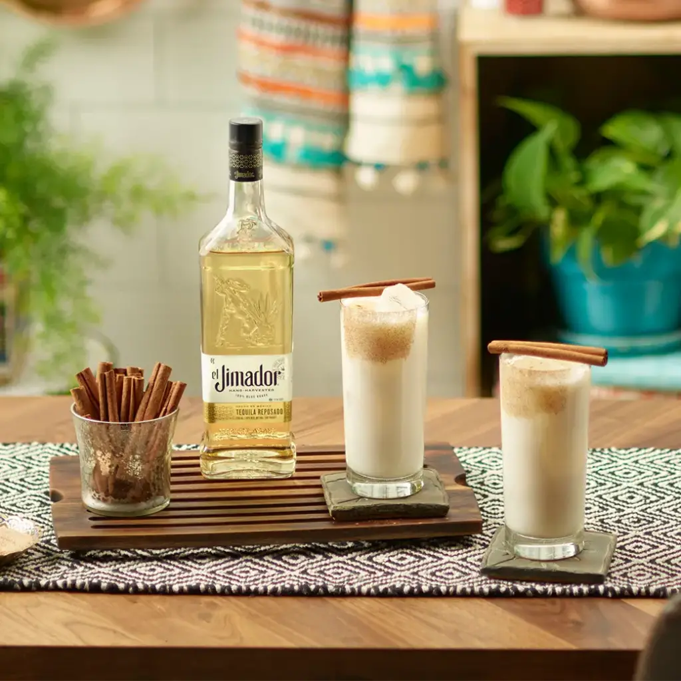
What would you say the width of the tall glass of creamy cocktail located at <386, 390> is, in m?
approximately 0.066 m
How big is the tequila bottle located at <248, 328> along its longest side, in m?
approximately 0.301 m
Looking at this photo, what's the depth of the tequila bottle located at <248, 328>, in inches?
approximately 58.8 in
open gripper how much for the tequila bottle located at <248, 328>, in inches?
approximately 3.0 in
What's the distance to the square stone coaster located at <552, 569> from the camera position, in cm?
approximately 136.5 cm
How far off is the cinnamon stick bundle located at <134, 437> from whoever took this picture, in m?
approximately 1.433 m
